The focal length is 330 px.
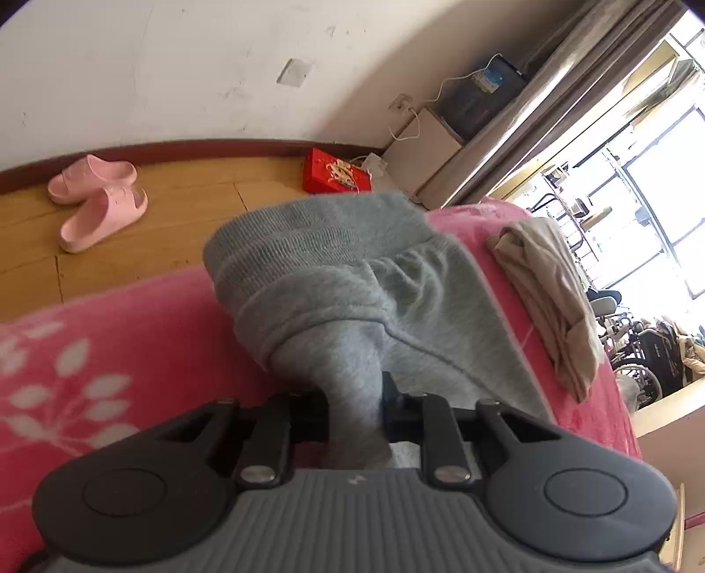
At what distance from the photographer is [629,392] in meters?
1.38

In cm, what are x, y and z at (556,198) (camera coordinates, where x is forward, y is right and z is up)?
(153.5, 114.0, 57.7)

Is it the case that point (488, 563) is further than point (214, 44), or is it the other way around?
point (214, 44)

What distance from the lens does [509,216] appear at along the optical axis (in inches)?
19.15

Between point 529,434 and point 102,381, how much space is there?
0.16 metres

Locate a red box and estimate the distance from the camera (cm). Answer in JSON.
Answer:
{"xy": [336, 176], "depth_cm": 104.9}

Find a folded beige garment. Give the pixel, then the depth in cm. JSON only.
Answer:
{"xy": [550, 300], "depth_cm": 33.6}

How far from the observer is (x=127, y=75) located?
0.46 metres

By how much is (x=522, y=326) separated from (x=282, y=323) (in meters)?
0.32

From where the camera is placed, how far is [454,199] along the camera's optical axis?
4.380 feet

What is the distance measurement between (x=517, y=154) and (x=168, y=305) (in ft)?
4.63

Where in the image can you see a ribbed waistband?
(317,244)

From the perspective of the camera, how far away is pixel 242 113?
30.93 inches

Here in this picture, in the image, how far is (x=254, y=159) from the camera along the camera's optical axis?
3.119 feet

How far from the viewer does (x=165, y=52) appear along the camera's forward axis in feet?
1.54

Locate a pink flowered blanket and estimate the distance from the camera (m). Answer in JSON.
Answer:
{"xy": [110, 352], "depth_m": 0.118}

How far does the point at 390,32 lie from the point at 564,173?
1364 mm

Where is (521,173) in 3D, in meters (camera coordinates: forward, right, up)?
(1.370, 0.813, 0.622)

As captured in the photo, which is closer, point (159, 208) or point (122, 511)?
point (122, 511)

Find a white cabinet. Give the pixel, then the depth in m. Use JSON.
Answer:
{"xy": [422, 159], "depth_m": 1.228}

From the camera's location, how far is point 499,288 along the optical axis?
343 mm

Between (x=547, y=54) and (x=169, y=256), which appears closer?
(x=169, y=256)
